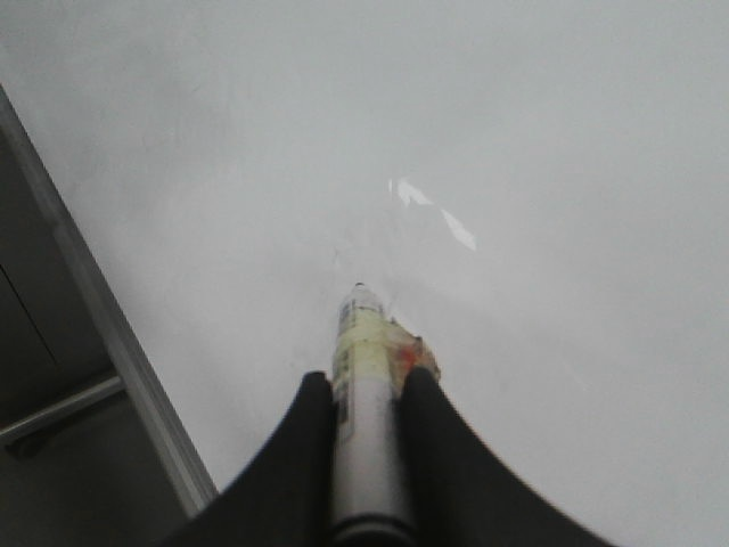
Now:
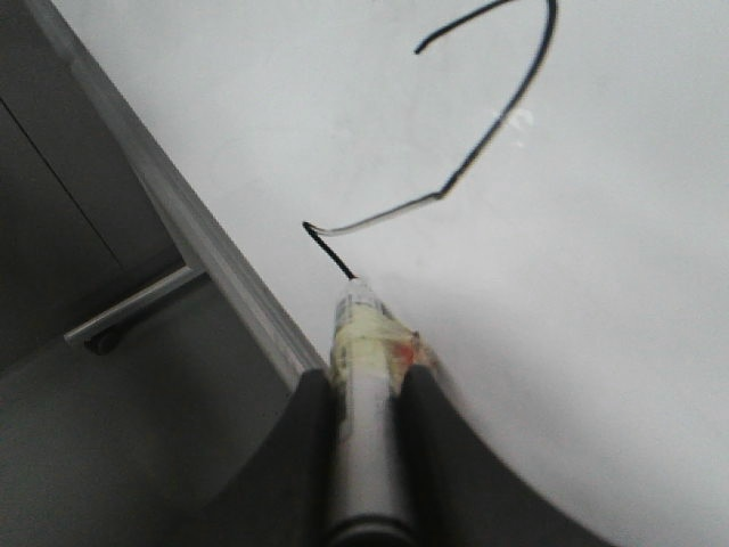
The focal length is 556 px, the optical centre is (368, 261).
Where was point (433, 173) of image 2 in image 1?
hidden
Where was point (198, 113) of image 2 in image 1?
[183, 318]
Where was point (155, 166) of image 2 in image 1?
[134, 355]
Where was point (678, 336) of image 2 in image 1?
out of view
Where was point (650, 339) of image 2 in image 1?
out of view
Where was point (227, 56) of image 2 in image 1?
[216, 278]
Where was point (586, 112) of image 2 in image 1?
[499, 407]
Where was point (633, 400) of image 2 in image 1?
out of view
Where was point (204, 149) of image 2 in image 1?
[183, 351]
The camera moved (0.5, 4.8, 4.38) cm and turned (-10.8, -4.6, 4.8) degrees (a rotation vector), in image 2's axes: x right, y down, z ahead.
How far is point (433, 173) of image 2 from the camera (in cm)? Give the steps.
Same point in image 1: hidden, so can't triangulate
Depth by eye ≈ 17.7 cm
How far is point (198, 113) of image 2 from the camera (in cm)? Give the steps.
Same point in image 1: (183, 318)
Lens distortion: small
Corrected for the turn = (183, 318) rotated by (10.8, 4.6, -4.8) degrees = (233, 226)
Disparity in y = 226 − 113 = 113 px
Pixels from centre = 226 − 261 = -35 px
Depth = (focal length × move down − pixels from centre × move ahead) ÷ disparity = (556 × 4.8 − (-35) × 4.38) ÷ 113 = (2668.8 − (-153.3)) ÷ 113 = 2822.1 ÷ 113 = 25.0 cm
